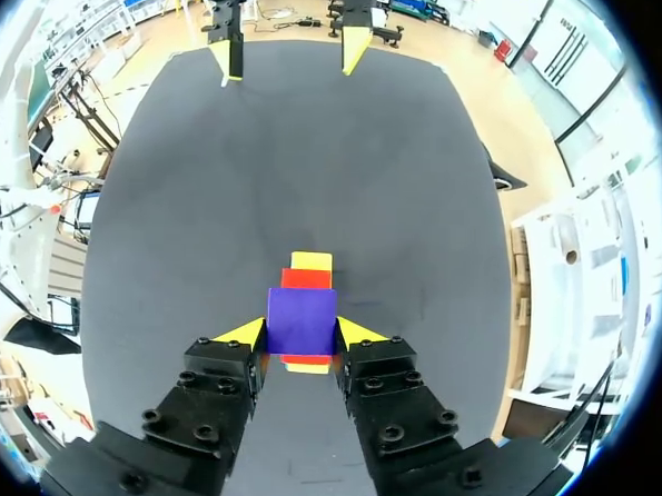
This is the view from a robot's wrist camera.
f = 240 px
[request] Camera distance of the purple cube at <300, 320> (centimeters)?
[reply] 10.2 cm
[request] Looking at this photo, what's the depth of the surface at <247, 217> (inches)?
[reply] 10.6 in
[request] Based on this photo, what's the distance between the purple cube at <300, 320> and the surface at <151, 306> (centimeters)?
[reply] 24.5 cm
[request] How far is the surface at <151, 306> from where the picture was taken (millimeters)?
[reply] 225 mm
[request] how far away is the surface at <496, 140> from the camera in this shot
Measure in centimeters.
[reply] 146.3 cm
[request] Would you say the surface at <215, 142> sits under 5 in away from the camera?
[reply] no
